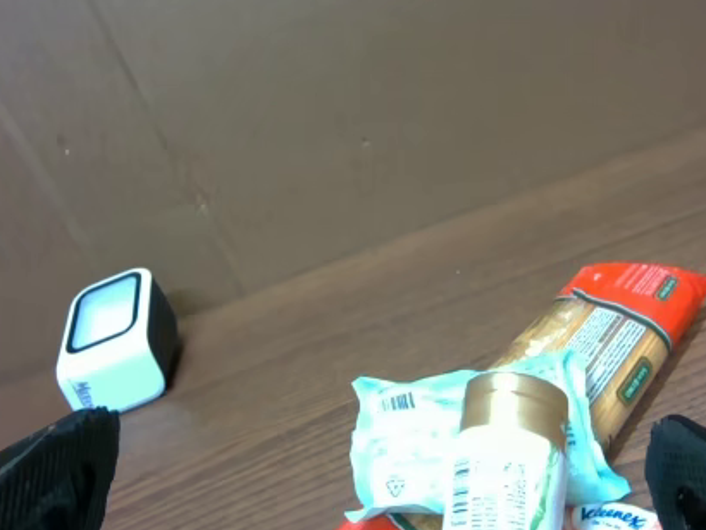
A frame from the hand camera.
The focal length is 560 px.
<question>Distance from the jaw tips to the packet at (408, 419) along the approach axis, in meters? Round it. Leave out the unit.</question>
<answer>0.15</answer>
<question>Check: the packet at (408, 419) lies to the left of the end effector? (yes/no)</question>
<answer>no</answer>
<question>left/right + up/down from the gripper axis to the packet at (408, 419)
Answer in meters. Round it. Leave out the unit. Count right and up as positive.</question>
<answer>(0.01, -0.13)</answer>
